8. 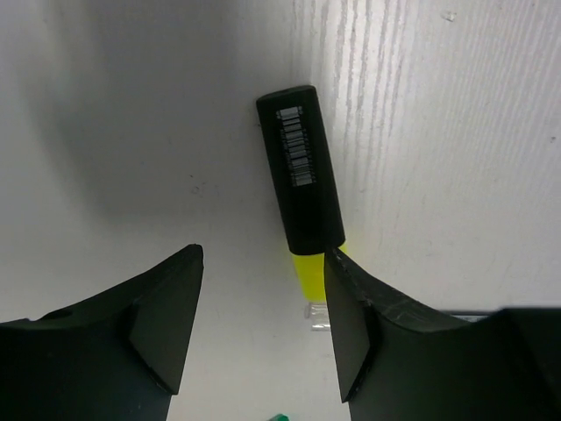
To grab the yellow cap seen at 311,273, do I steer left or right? Right
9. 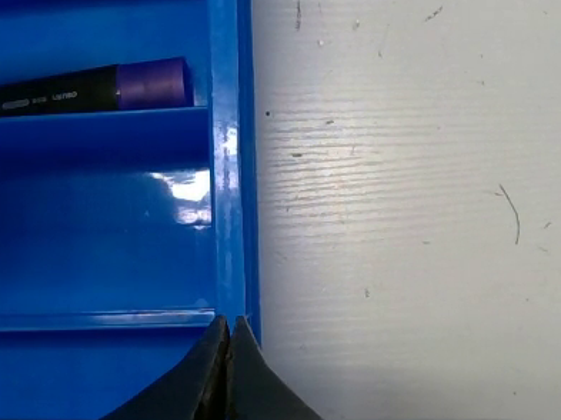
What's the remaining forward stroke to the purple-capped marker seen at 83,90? Around 0.146 meters
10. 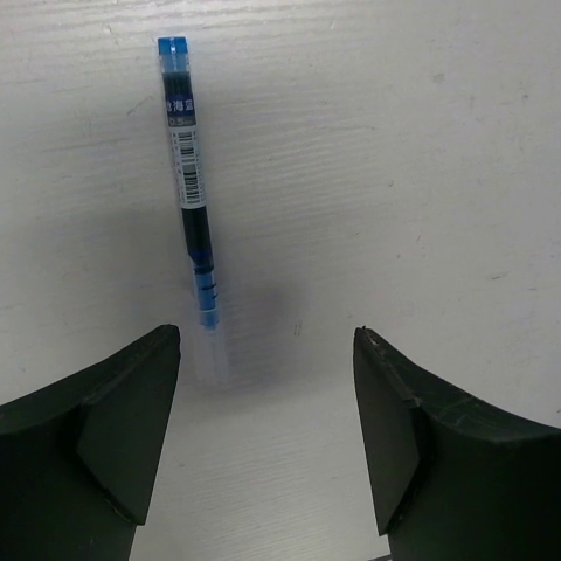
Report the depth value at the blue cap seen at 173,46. Around 0.151 meters
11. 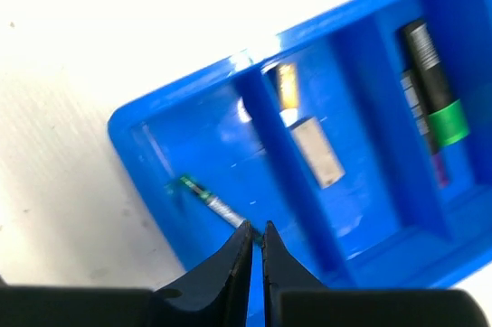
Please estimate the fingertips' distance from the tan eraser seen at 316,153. Around 0.137 meters
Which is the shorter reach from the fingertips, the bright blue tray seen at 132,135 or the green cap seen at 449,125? The bright blue tray
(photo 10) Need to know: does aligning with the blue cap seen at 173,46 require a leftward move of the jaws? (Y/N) Y
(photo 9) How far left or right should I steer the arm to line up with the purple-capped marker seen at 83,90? 0.074 meters left
